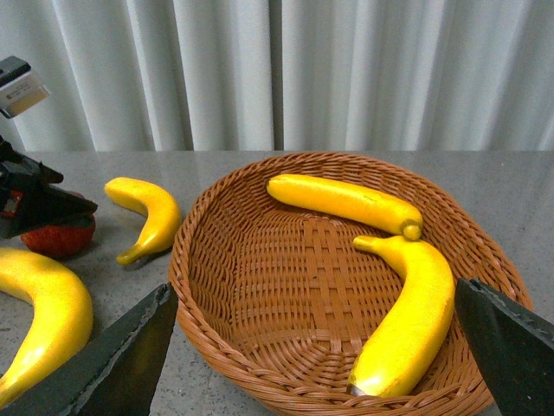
If something struck the banana near (33, 277) on its left as seen in the photo, would the banana near (33, 277) move toward the middle or the edge of the frame?
A) the middle B) the edge
A) the middle
Which image half, left or right, should the arm drop a lid in so it is on the other side from the banana near (33, 277)?
A) left B) right
B) right
